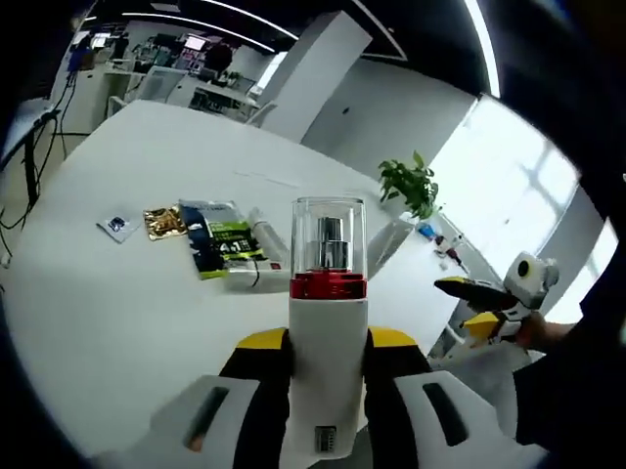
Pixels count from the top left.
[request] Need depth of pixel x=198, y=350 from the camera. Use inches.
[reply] 6.5 in.
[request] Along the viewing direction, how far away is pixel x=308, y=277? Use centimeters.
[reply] 9.6 cm.
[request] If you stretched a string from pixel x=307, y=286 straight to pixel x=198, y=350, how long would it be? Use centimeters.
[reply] 16.8 cm.
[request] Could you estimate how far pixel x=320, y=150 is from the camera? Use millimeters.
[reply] 3510 mm.
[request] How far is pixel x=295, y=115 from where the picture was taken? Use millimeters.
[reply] 2705 mm.
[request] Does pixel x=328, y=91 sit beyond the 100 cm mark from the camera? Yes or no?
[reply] Yes.
